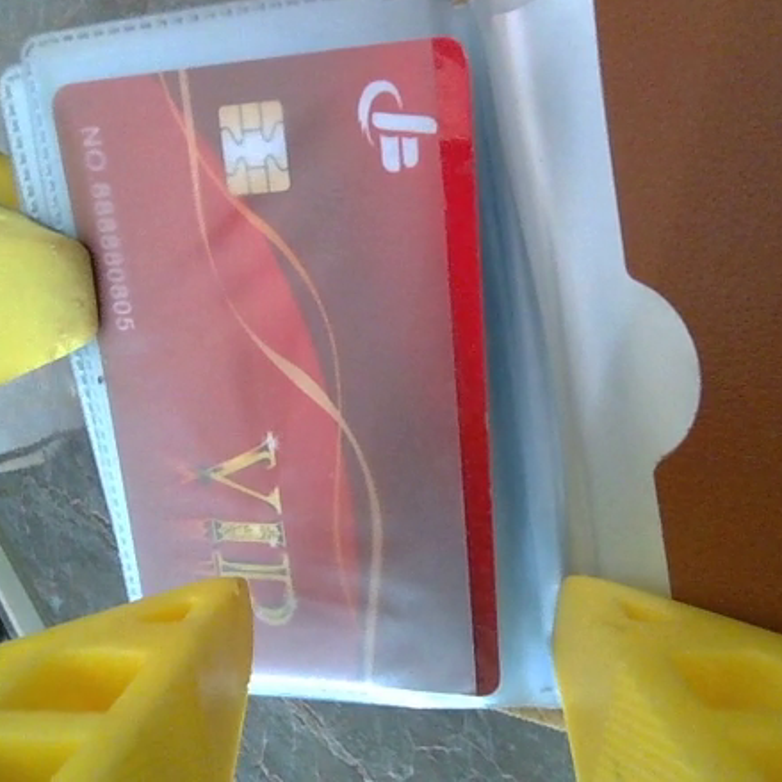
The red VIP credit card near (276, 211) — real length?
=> 8.2 centimeters
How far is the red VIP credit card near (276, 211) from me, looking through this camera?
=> 8.6 centimeters
